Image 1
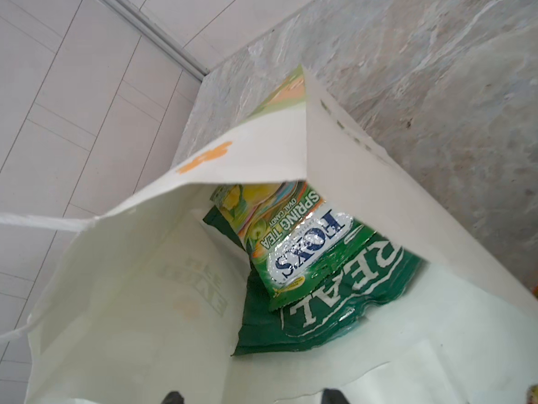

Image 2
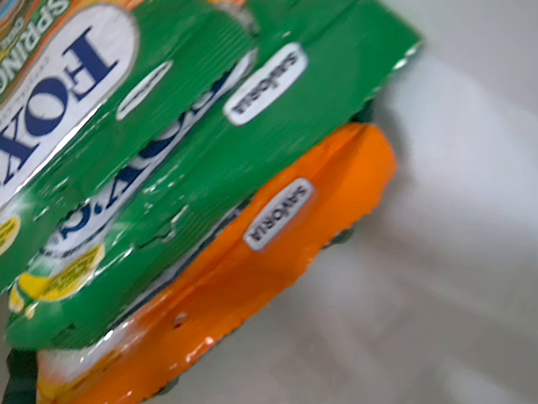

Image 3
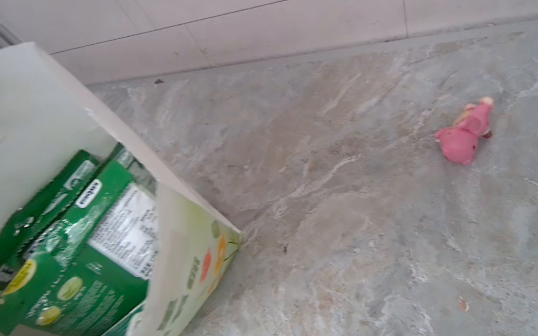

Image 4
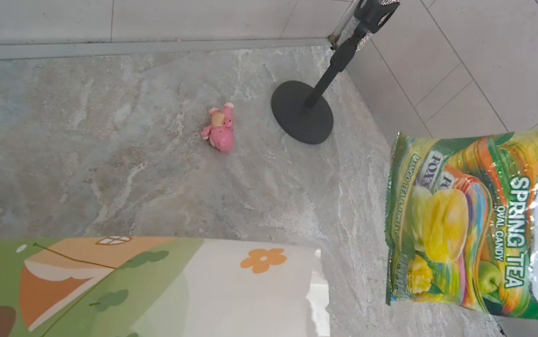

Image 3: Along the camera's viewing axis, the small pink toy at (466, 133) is 13.7 inches out.
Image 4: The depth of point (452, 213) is 10.2 inches.
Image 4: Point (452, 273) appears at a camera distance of 10.0 inches.
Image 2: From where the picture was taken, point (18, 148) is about 5.4 inches away.
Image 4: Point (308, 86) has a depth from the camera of 26.1 inches.
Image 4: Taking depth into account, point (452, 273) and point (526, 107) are 18.1 inches apart.
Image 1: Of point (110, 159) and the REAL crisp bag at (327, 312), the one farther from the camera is point (110, 159).
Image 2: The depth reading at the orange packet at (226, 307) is 5.8 inches.
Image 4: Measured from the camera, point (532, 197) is 8.7 inches away.
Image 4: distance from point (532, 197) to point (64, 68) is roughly 20.6 inches
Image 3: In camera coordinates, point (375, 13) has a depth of 19.3 inches.
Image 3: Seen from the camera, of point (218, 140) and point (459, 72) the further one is point (218, 140).
